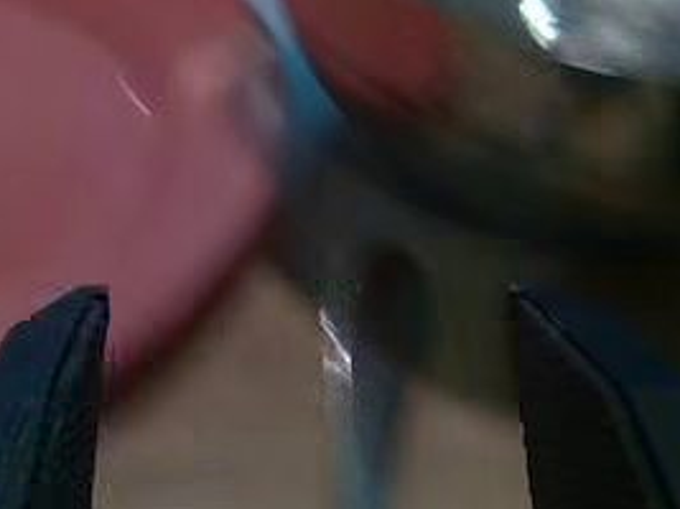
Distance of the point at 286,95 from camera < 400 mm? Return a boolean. true
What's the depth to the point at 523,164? about 192 mm
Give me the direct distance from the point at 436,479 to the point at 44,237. about 92 mm
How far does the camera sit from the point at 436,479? about 185 mm
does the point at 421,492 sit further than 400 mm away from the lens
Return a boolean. false
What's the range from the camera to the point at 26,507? about 72 mm
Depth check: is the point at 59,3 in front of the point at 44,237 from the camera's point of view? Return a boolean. false
